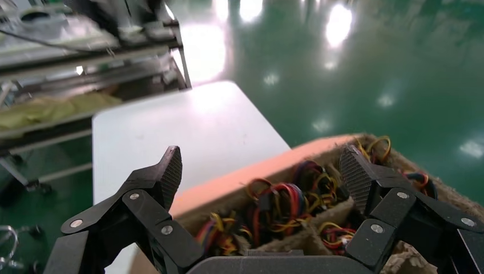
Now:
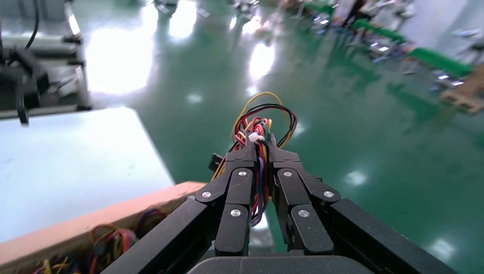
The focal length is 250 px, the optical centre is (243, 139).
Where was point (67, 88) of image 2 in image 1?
[168, 77]
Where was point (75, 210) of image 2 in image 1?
[202, 178]
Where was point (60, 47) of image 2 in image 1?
[162, 34]
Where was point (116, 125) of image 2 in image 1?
[222, 97]
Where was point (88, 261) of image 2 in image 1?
[250, 217]
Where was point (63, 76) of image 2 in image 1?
[163, 66]
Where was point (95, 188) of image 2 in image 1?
[215, 157]
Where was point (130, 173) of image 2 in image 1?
[245, 141]
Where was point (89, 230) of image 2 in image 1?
[245, 185]
